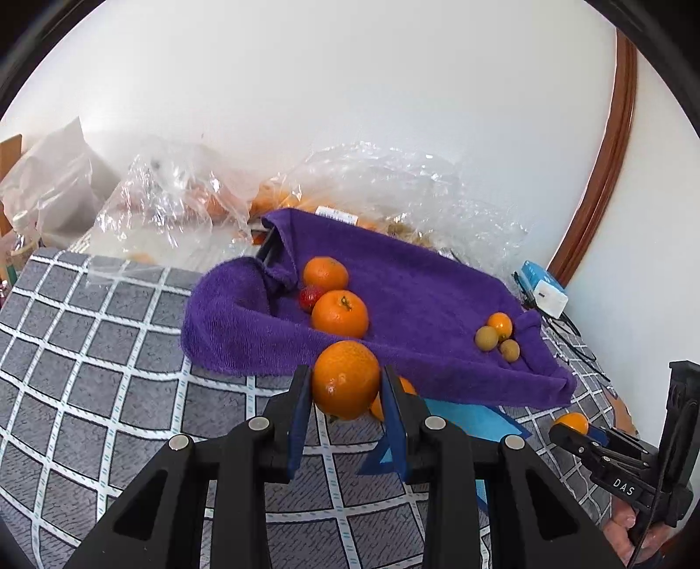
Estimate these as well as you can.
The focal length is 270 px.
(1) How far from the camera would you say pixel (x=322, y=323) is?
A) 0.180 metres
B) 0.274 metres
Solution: A)
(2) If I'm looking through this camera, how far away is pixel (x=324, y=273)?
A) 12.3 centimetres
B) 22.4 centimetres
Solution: B)
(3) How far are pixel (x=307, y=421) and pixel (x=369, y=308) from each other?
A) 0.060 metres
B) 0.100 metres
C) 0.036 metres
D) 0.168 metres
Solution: D)
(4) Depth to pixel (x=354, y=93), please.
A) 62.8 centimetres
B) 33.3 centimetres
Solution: B)
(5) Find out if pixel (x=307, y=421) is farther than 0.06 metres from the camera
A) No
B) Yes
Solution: B)
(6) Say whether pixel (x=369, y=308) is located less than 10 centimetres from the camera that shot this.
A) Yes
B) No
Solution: B)
